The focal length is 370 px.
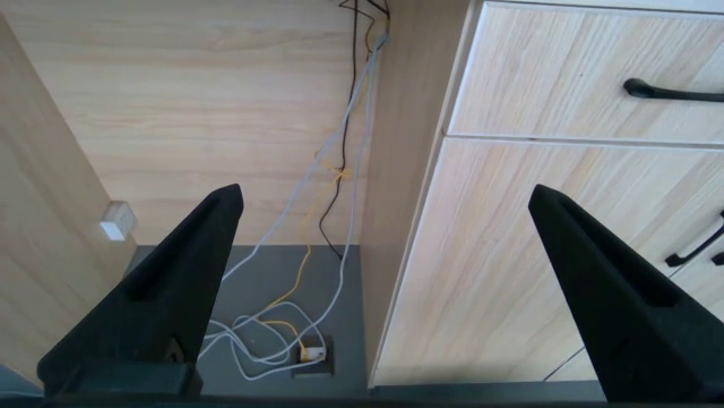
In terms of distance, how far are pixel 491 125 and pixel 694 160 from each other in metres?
0.240

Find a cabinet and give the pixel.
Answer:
(509, 232)

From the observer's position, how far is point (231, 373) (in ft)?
3.235

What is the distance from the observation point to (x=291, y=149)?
0.954m

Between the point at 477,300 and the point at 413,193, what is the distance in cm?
24.0

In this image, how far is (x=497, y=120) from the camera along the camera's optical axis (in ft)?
1.215

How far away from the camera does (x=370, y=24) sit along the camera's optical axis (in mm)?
731

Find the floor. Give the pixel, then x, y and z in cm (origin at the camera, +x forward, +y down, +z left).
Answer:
(283,329), at (104.9, 30.2, 20.6)

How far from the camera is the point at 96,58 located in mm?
783

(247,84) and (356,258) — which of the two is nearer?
(247,84)

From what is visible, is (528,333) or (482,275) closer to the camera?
(482,275)

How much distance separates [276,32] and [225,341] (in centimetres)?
77.3

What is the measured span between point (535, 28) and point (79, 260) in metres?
1.062

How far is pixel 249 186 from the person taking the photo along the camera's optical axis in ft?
3.411

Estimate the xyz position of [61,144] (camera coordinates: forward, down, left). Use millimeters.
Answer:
(867, -168, 669)

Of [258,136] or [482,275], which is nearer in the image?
[482,275]

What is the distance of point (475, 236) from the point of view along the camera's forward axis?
50.0 cm

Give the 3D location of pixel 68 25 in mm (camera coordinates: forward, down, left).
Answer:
(739, -372, 557)

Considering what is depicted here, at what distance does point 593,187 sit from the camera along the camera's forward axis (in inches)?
17.40
